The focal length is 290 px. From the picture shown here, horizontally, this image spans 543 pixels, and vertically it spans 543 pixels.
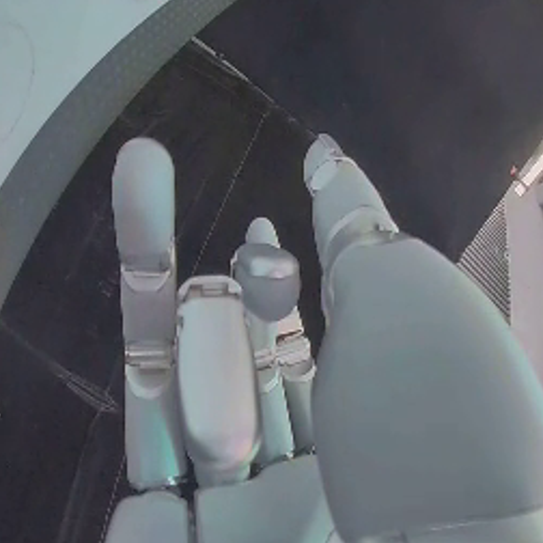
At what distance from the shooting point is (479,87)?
750 mm

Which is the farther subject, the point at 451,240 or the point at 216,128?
the point at 451,240

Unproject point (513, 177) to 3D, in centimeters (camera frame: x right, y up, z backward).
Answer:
(94.8, 31.9, -86.1)

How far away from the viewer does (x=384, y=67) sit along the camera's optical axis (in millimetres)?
803

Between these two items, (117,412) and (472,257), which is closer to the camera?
(117,412)

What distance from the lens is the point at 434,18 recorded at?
687 millimetres

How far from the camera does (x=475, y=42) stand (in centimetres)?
68.4

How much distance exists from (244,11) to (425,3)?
56.9cm

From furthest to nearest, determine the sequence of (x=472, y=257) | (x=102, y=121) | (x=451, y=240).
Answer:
1. (x=472, y=257)
2. (x=451, y=240)
3. (x=102, y=121)

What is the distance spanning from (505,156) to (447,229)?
348 mm

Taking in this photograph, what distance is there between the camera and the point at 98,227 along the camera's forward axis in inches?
27.17

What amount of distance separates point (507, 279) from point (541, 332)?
1.778 ft

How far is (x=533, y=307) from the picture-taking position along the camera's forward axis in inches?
58.53

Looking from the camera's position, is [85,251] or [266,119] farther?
[266,119]

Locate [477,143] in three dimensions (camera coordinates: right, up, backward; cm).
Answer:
(73.8, 39.7, -84.7)

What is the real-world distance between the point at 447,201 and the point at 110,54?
1.132 m

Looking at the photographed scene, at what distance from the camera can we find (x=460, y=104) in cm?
79.9

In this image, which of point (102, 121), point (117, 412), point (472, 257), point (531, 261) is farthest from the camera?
point (531, 261)

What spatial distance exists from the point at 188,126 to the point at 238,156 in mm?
159

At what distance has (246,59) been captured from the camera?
857 millimetres

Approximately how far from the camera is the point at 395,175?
97.6 cm

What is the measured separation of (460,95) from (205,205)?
880 millimetres

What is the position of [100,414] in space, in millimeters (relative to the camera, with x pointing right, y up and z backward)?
(-430, -267, -631)
